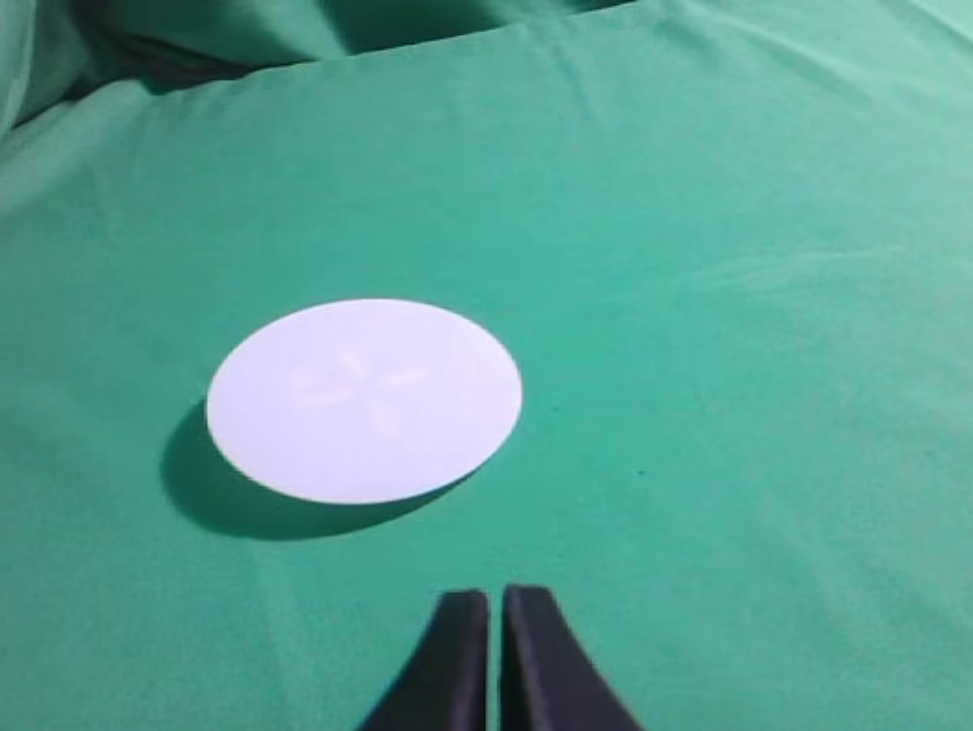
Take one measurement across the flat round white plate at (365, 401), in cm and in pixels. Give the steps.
Real span ~ 11.9 cm
Edges: (206, 401), (521, 401)
Span in pixels = 521 - 206 = 315 px
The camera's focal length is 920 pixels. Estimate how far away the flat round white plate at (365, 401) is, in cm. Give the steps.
Distance from the camera = focal length * real span / span in pixels = 920 * 11.9 / 315 = 34.8 cm
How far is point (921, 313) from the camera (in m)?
0.35
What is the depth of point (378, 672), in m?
0.26
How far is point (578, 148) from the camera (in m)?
0.51
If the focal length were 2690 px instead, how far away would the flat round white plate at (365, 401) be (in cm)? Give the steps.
Distance from the camera = focal length * real span / span in pixels = 2690 * 11.9 / 315 = 101.6 cm
